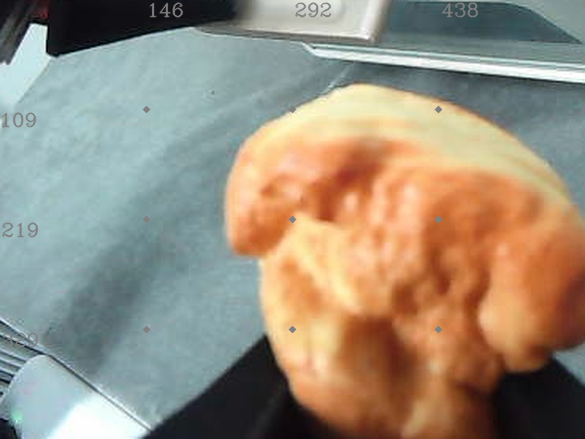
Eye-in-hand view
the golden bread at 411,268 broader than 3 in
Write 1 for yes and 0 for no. 0
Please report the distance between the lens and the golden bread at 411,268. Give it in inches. 3.1 in
